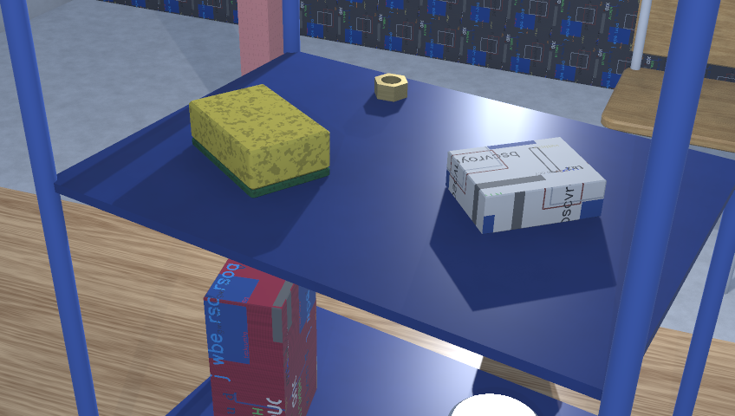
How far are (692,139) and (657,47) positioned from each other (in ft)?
1.441

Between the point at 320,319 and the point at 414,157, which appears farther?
the point at 320,319

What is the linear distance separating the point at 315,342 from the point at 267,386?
9.8cm

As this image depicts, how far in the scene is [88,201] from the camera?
639 mm

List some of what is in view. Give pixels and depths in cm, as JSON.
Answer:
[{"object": "nut", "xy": [391, 87], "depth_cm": 77.1}, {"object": "sponge", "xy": [259, 139], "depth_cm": 63.4}]

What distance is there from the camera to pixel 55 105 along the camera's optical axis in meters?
3.599

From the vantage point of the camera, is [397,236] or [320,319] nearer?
[397,236]

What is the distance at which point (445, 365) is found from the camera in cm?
93.1

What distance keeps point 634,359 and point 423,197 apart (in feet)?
0.743

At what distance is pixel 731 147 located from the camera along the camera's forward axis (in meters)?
2.399

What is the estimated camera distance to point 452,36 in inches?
157.27

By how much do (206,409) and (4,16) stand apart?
427 millimetres

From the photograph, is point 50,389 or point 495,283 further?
point 50,389

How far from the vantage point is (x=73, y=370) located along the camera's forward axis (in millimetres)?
734

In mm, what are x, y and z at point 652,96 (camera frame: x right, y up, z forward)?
(802, 314, 2634)

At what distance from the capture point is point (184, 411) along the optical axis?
869mm

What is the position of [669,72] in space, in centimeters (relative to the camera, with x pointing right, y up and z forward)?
(12.3, 5.5, 38.0)

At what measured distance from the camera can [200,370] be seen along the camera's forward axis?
3.050 ft
